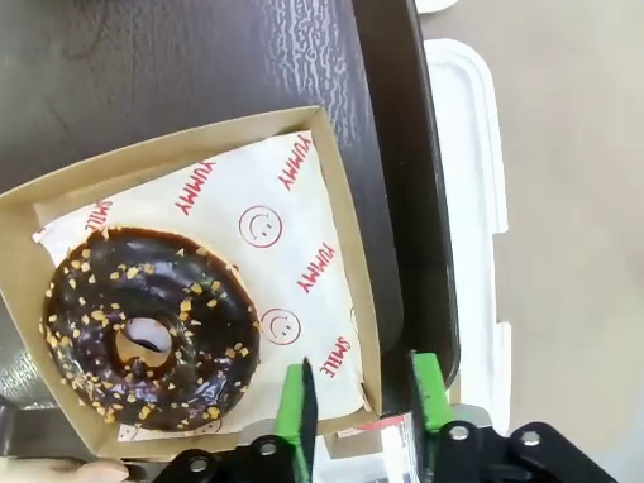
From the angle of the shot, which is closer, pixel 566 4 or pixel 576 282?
pixel 566 4

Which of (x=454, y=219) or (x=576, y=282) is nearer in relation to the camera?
(x=454, y=219)

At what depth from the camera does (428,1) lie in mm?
341

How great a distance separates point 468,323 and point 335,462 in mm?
209

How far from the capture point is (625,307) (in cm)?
48.1

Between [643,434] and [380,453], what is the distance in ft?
6.449

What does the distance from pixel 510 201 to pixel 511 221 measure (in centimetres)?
2.1

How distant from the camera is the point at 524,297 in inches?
18.05

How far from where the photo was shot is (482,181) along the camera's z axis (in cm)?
39.5

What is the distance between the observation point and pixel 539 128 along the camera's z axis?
40.6cm

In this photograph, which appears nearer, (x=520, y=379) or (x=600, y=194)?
(x=600, y=194)

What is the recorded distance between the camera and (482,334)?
451 mm

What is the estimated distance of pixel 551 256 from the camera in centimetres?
44.8

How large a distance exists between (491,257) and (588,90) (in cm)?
20.6

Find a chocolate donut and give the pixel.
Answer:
(152,328)

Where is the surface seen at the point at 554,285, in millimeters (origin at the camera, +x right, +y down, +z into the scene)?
(256, 47, 458)

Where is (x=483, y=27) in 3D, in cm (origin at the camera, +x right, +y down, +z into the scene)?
(14.9, -19.8, 37.3)

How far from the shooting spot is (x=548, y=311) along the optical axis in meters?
0.467
